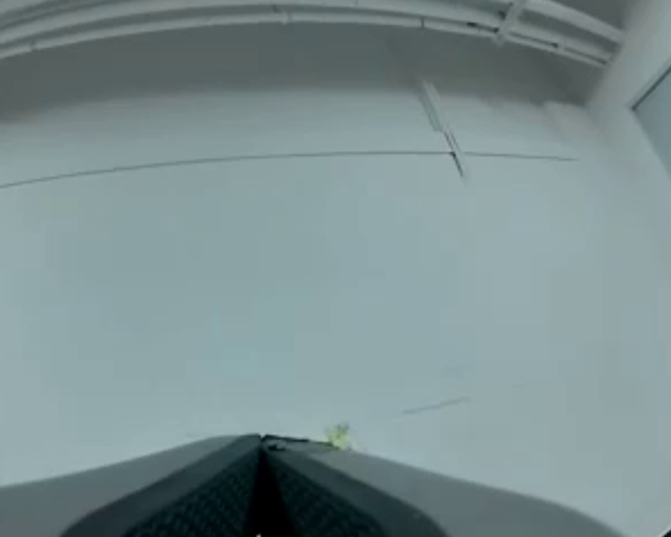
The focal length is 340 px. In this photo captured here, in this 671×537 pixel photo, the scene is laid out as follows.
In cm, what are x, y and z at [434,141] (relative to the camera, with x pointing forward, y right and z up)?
(171.3, 51.9, 64.1)

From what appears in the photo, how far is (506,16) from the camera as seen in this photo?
156.4cm

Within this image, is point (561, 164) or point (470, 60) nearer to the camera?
point (561, 164)

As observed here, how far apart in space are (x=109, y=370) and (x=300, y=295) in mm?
751

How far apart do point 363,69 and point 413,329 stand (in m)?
1.508

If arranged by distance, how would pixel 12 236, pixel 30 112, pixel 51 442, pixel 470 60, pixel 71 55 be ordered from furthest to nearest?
1. pixel 470 60
2. pixel 71 55
3. pixel 30 112
4. pixel 12 236
5. pixel 51 442

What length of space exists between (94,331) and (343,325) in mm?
931

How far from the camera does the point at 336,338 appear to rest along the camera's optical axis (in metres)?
1.231

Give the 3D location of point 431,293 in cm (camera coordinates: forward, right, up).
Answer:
(137.7, 38.4, -9.8)

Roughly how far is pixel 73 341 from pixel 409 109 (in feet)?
6.367

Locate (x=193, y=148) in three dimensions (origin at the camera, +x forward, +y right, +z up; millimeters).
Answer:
(1426, -637, 562)

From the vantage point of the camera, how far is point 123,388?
100.0 centimetres

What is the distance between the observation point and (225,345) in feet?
3.734

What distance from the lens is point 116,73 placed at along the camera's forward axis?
5.063ft

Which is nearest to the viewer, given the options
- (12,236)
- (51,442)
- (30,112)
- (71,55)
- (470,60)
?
(51,442)

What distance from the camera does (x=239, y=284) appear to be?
1.231m

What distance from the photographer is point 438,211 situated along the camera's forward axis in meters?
1.541

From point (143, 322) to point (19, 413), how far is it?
60.9cm

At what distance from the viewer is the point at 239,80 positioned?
5.441 feet

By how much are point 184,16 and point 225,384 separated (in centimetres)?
161.7

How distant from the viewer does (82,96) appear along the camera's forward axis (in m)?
1.440

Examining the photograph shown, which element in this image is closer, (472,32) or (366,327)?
(366,327)

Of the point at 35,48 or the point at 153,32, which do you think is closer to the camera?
the point at 35,48
